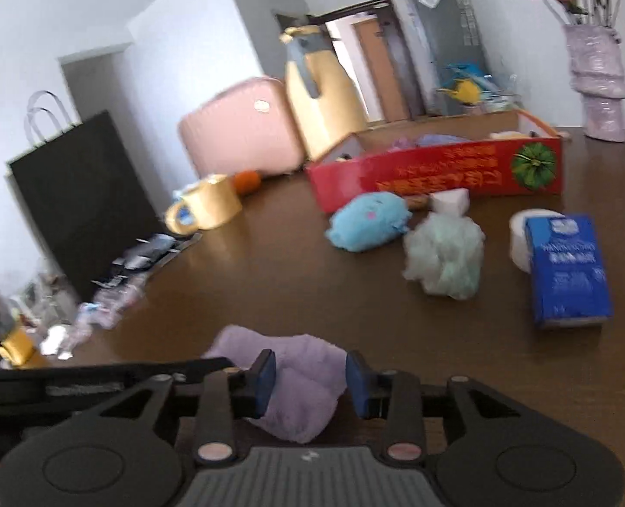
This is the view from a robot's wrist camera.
What's farther from the viewpoint: the point at [442, 311] or the point at [556, 353]? Tell me briefly.
The point at [442, 311], I'd say.
Am I right that the point at [353, 136] is closer to the camera than the point at [99, 45], or not?
Yes
Tell me the distance from the viewpoint to the point at [465, 425]. Tell me briefly.
Depth: 64 mm.
